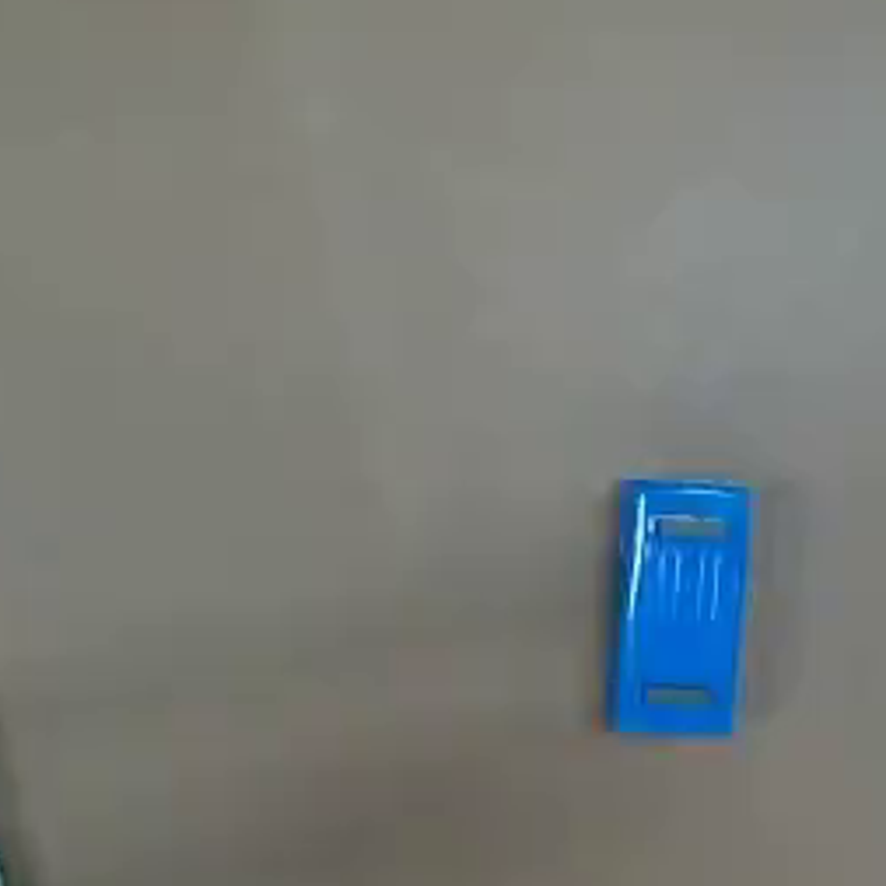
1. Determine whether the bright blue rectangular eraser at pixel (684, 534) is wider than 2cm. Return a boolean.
True
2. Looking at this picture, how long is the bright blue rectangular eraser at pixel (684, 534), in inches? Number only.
4.2
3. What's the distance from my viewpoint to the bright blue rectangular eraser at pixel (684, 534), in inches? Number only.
22.2
